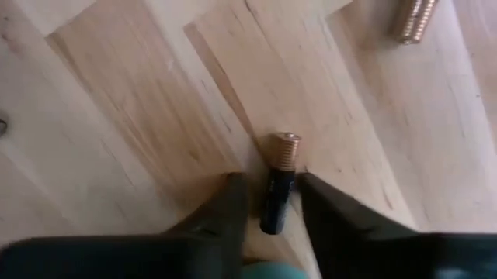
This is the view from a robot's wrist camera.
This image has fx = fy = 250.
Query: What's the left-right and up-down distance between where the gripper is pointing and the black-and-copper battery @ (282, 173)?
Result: Right by 0.001 m, then up by 0.010 m.
